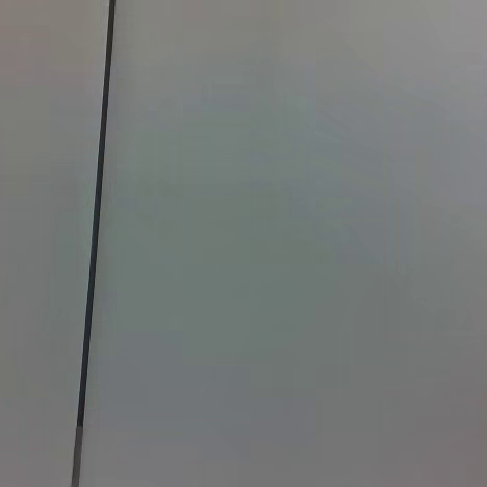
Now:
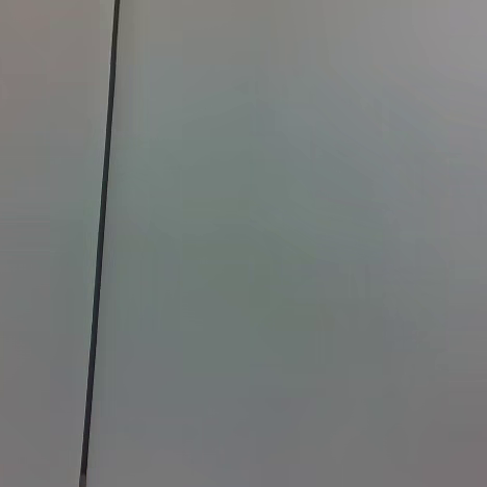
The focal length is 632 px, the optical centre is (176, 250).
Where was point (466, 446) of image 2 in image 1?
[472, 410]
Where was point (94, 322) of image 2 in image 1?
[90, 281]
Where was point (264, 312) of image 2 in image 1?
[266, 272]
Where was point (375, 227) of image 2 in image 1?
[382, 185]
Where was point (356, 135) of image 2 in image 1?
[365, 89]
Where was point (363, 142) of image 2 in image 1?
[372, 96]
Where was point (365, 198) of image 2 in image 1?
[373, 155]
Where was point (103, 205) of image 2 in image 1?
[100, 160]
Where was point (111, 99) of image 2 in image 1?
[109, 48]
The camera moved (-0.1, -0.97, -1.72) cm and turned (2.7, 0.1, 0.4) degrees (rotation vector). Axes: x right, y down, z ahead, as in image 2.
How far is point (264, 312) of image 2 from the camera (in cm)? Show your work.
In image 1: (266, 272)
Lens distortion: small
With the camera's turn undone = (266, 272) rotated by (-2.7, -0.1, -0.4) degrees = (265, 301)
Parallax in y = 301 - 312 = -11 px
Pixels from centre = 301 - 250 = 51 px
Depth = (focal length * move down - pixels from centre * move ahead) / parallax = (632 * (-0.97) - 51 * (-1.72)) / (-11) = (-613.04 - (-87.72)) / (-11) = -525.32 / (-11) = 47.8 cm
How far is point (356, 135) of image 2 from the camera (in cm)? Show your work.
In image 1: (365, 89)
Lens distortion: small
With the camera's turn undone = (365, 89) rotated by (-2.7, -0.1, -0.4) degrees = (361, 119)
Parallax in y = 119 - 135 = -16 px
Pixels from centre = 119 - 250 = -131 px
Depth = (focal length * move down - pixels from centre * move ahead) / parallax = (632 * (-0.97) - (-131) * (-1.72)) / (-16) = (-613.04 - 225.32) / (-16) = -838.36 / (-16) = 52.4 cm
